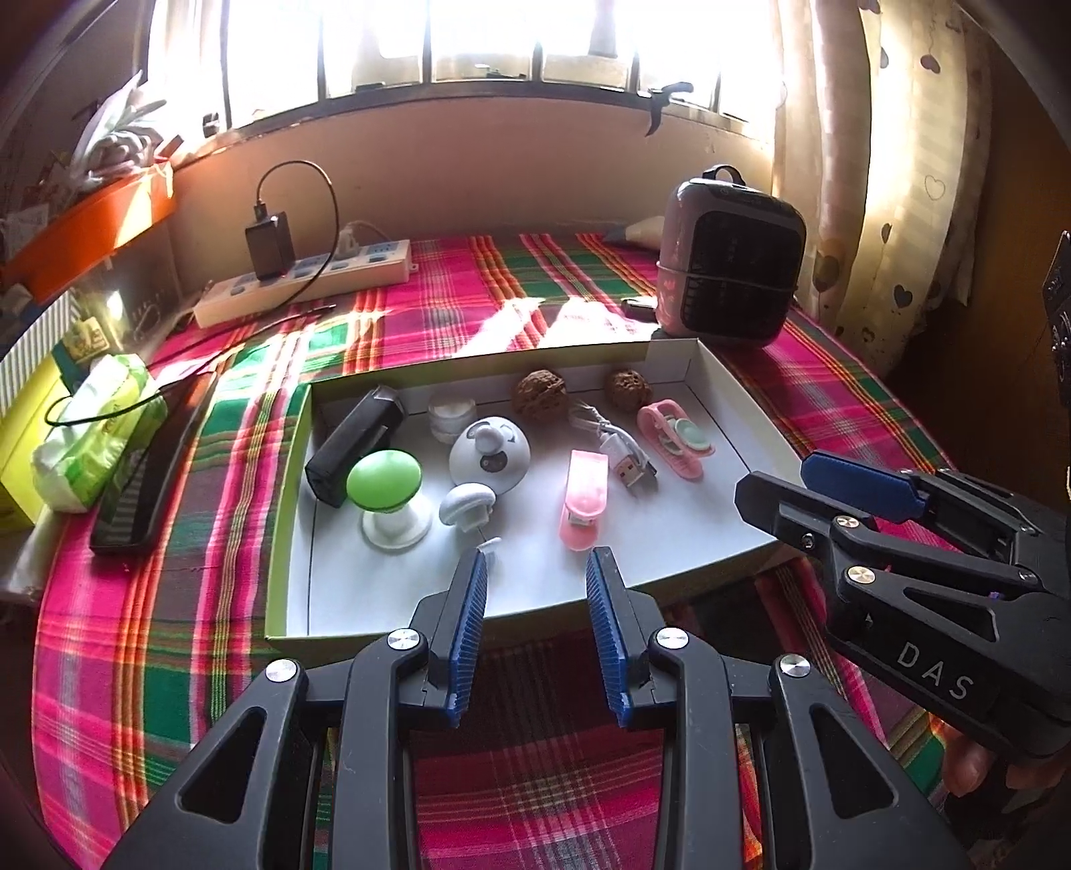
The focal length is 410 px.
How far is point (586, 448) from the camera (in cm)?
22.1
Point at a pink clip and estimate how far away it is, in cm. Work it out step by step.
Position in the image: (589, 469)
Edges: (576, 550), (593, 452)
Size in the image = sqrt((593 - 576)^2 + (550 - 452)^2) = 99 px
Actual size ≈ 4.6 cm
Depth = focal length * actual size / size in the image = 410 * 4.6 / 99 = 19.1 cm
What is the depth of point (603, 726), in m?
0.128
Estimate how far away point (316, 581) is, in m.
0.159
